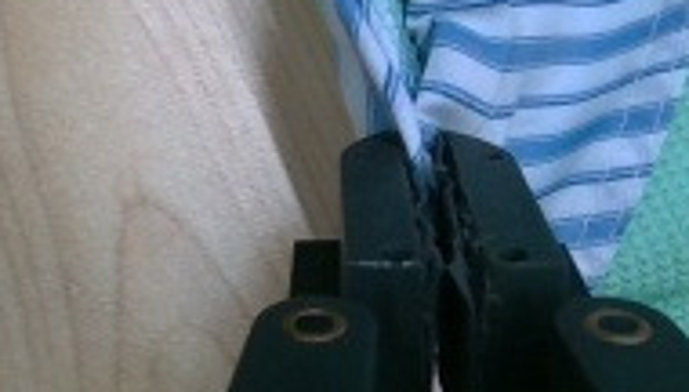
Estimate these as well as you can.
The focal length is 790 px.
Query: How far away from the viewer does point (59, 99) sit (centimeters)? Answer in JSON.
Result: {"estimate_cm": 11.8}
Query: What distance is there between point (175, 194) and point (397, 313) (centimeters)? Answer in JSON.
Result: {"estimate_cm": 5.5}
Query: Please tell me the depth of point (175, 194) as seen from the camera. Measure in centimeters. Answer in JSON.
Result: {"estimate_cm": 11.9}
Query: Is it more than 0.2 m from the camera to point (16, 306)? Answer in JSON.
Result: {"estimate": false}
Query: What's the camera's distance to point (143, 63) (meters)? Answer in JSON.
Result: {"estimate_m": 0.123}
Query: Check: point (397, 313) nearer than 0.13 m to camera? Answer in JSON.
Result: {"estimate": true}
